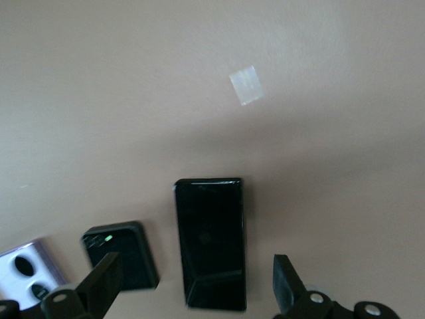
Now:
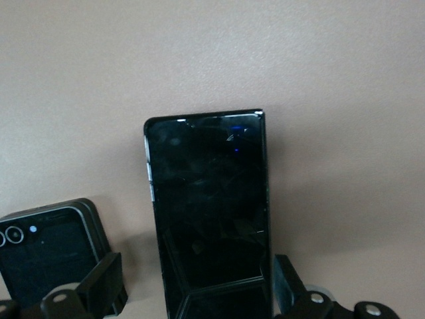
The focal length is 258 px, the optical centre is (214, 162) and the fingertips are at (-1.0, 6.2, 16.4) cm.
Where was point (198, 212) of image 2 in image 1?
[202, 233]
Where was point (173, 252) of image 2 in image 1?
[189, 253]
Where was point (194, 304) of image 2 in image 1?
[199, 288]
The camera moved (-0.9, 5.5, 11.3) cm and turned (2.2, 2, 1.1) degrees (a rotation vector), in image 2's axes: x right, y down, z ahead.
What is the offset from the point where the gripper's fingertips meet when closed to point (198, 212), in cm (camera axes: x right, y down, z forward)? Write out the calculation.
Same point in image 1: (202, 233)
Lens distortion: small
Without the rotation = (202, 233) rotated by (-2.2, -2, -1.1) degrees = (194, 244)
Parallax in y = 244 − 212 = 32 px
Pixels from centre = 244 − 162 = 82 px
Depth = (focal length × move down − pixels from centre × move ahead) ÷ parallax = (258 × 5.5 − 82 × 11.3) ÷ 32 = (1419 − 926.6) ÷ 32 = 492.4 ÷ 32 = 15.4 cm
Right of the camera = (x − centre x) × depth ÷ focal length = (198 − 214) × 15.4 ÷ 258 = -1.0 cm
Down from the camera = (y − centre y) × depth ÷ focal length = (212 − 162) × 15.4 ÷ 258 = 3.0 cm
From the fingertips = (right, down, depth) − fingertips = (-1.0, 3.0, 15.4) − (-1.0, 6.2, 16.4) = (0.0, -3.2, -1.0) cm
Between the fingers? no
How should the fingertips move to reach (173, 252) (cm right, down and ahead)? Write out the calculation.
Same point in image 1: (189, 253)
Lens distortion: small, but there's too little parallax to triangulate reliably
Depth by eye ≈ 15.8 cm
Right of the camera = (x − centre x) × depth ÷ focal length = (173 − 214) × 15.8 ÷ 258 = -2.5 cm
Down from the camera = (y − centre y) × depth ÷ focal length = (252 − 162) × 15.8 ÷ 258 = 5.5 cm
From the fingertips = (right, down, depth) − fingertips = (-2.5, 5.5, 15.8) − (-1.0, 6.2, 16.4) = (-1.5, -0.7, -0.6) cm
Between the fingers? yes
